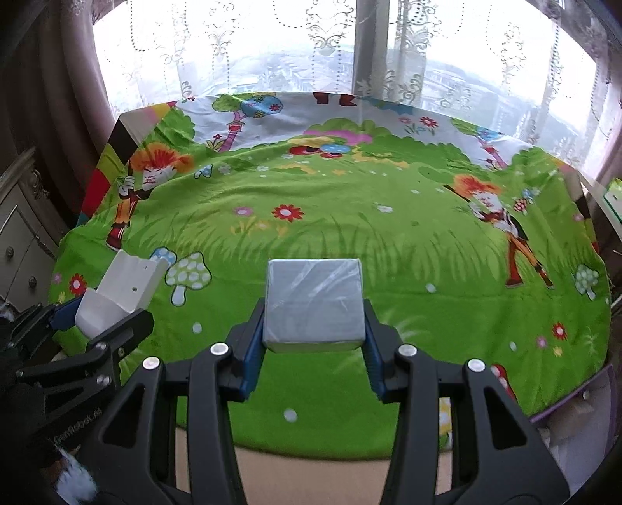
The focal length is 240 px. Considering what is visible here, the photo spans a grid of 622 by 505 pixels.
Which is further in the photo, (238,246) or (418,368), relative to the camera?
(238,246)

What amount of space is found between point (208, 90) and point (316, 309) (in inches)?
25.30

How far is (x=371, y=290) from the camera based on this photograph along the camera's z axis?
0.224 m

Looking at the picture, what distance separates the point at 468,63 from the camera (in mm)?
369

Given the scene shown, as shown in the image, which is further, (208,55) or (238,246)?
(208,55)

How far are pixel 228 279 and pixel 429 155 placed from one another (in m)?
0.434

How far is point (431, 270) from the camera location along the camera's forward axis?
238mm

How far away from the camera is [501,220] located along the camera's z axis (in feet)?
0.979

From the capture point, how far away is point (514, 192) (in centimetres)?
34.2

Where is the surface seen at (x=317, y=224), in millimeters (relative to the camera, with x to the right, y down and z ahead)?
(3, -21, 285)

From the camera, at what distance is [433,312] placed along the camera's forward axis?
20.5 centimetres

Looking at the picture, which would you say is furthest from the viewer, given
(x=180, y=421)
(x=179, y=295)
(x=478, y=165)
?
(x=478, y=165)

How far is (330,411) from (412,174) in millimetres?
367

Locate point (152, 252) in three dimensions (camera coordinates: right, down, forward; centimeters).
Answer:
(-20.2, 1.4, 25.0)

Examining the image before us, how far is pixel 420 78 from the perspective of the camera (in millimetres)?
439

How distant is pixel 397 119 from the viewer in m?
0.483

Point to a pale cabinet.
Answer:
(23, 241)

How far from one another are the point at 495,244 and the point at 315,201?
0.855ft
